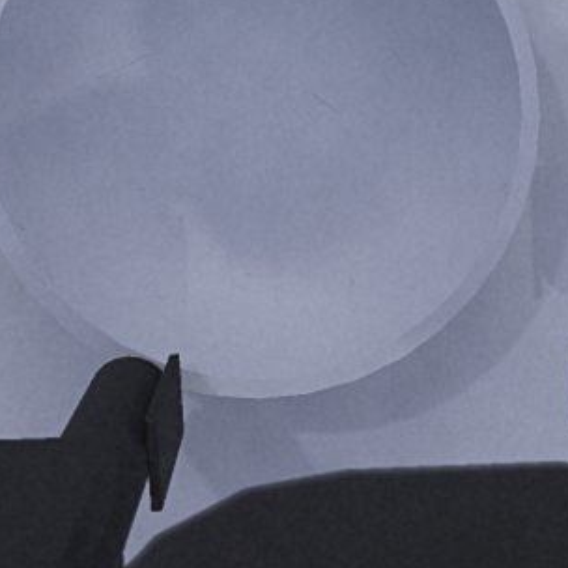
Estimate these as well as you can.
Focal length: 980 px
1. what depth is the spot at x=509, y=228 at
Tell me briefly.
Roughly 16.0 centimeters from the viewpoint.
2. what depth is the spot at x=133, y=156 at
Tell me briefly.
Roughly 17.1 centimeters from the viewpoint.
3. what depth is the spot at x=169, y=60 at
Tell me briefly.
Roughly 17.1 centimeters from the viewpoint.
